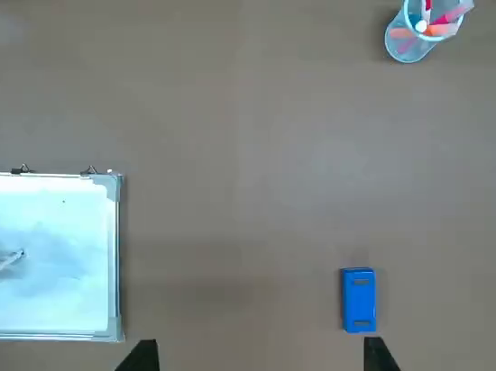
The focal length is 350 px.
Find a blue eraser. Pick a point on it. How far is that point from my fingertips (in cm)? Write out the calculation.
Where the fingertips would meet: pixel (264, 339), depth ≈ 15.6 cm
Blue eraser: pixel (359, 281), depth ≈ 59.5 cm
Forward = object depth - fingertip depth = 59.5 - 15.6 = 43.9 cm
Right of the fingertips ≈ 13.8 cm
Down from the fingertips ≈ 5.4 cm
Distance = √(forward² + right² + down²) = √(43.9² + 13.8² + 5.4²) = 46.3 cm
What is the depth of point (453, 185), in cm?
62.0
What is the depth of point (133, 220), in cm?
61.7
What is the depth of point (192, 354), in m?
0.632
